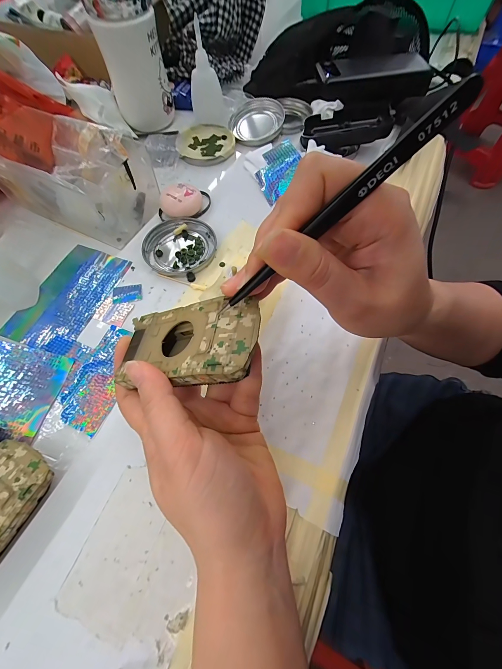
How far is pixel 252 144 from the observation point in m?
0.398

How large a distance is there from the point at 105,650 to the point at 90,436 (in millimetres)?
131

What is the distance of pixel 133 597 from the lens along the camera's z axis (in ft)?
0.601

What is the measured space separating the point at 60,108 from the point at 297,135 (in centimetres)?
31.2

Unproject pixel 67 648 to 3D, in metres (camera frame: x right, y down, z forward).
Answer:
(-0.114, 0.194, 0.174)

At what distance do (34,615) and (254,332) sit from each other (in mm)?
234

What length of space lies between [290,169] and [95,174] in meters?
0.226

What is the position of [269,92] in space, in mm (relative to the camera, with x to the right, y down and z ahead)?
(28, -373, 434)

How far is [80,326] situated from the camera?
27.5 cm

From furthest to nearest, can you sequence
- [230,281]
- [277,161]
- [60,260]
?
[277,161], [60,260], [230,281]

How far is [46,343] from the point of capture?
26.5cm

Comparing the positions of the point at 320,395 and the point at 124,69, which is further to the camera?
the point at 124,69

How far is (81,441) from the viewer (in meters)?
0.227

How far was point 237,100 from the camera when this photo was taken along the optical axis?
1.402ft

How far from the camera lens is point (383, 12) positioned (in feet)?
1.355

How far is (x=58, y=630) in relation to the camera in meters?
0.179

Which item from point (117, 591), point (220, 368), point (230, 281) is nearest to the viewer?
point (220, 368)

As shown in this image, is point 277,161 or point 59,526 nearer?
point 59,526

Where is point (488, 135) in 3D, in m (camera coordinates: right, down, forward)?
(1.360, -1.139, 1.611)

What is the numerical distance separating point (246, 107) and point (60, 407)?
1.476 feet

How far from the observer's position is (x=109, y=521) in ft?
0.666

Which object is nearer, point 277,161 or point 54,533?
point 54,533

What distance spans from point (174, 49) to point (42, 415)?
0.580 m
